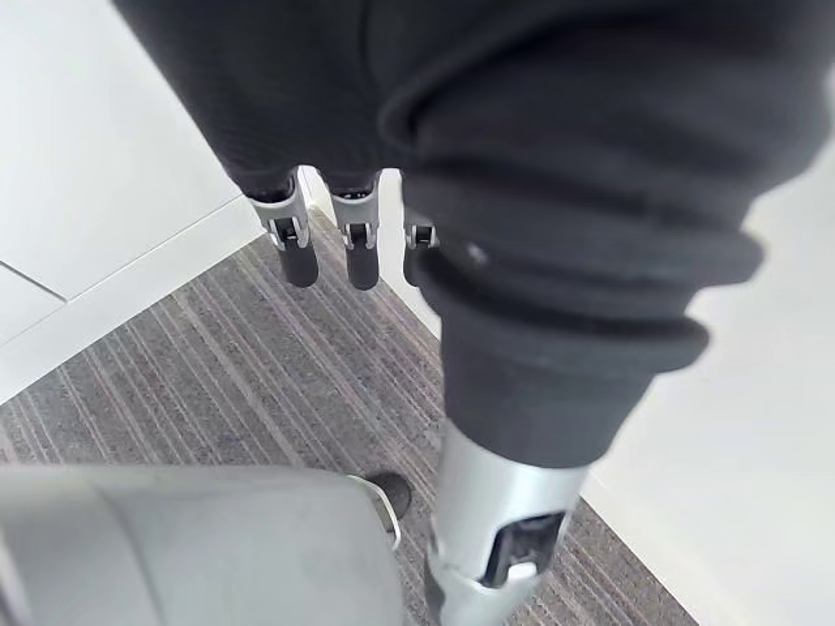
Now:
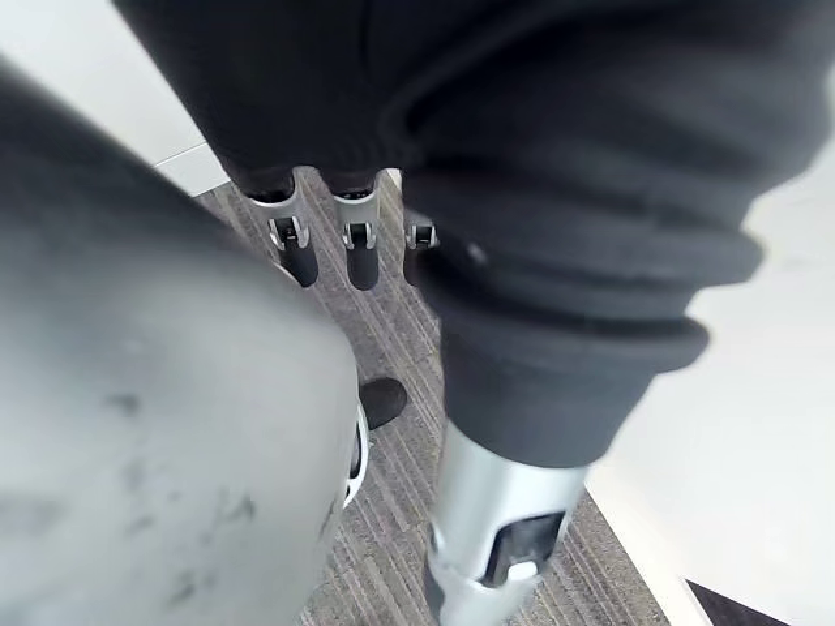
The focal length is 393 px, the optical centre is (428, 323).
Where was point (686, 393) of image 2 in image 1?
[741, 477]
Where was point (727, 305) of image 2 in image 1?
[777, 374]
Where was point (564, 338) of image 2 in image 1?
moved
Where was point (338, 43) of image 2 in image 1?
on the gripper
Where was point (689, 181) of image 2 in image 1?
on the gripper
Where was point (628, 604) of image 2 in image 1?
out of view
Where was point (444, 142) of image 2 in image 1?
on the gripper
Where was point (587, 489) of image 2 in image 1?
[641, 562]
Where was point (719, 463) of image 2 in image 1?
[806, 562]
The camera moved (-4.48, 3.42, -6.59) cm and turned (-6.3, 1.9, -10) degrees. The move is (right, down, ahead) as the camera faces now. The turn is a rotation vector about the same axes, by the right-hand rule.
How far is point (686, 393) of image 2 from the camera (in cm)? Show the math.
Match in image 1: (741, 477)
Lens distortion: small
Without the rotation = (741, 477) rotated by (6.3, -1.9, 10) degrees = (682, 473)
Disparity in y = 473 − 393 = 80 px
Pixels from centre = 473 − 323 = 150 px
Depth = (focal length × move down − pixels from centre × move ahead) ÷ disparity = (393 × 3.42 − 150 × (-6.59)) ÷ 80 = (1344.06 − (-988.5)) ÷ 80 = 2332.56 ÷ 80 = 29.2 cm
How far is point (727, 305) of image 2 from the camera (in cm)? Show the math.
Match in image 1: (777, 374)
Lens distortion: small
Without the rotation = (777, 374) rotated by (6.3, -1.9, 10) degrees = (739, 386)
Disparity in y = 386 − 305 = 81 px
Pixels from centre = 386 − 323 = 63 px
Depth = (focal length × move down − pixels from centre × move ahead) ÷ disparity = (393 × 3.42 − 63 × (-6.59)) ÷ 81 = (1344.06 − (-415.17)) ÷ 81 = 1759.23 ÷ 81 = 21.7 cm
